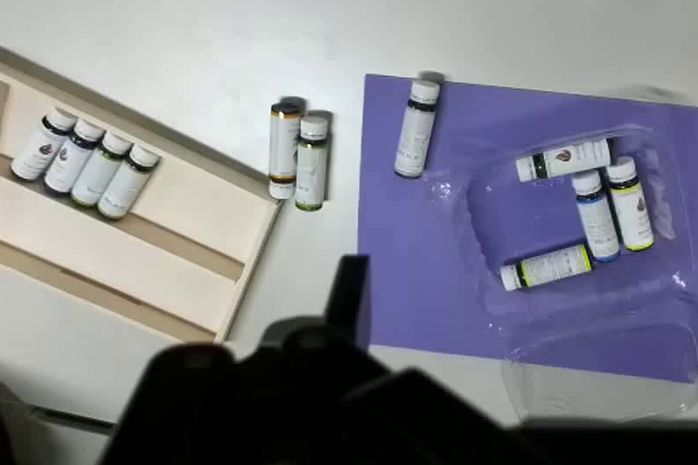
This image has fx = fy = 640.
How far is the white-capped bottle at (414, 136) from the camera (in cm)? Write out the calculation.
Actual size ≈ 8.4 cm
Edges: (406, 178), (427, 80)
Size in pixels = √((427 - 406)² + (178 - 80)²) = 100 px
Distance = focal length × actual size / size in pixels = 640 × 8.4 / 100 = 53.8 cm
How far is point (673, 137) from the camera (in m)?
0.52
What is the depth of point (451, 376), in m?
0.63
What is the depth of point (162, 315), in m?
0.62
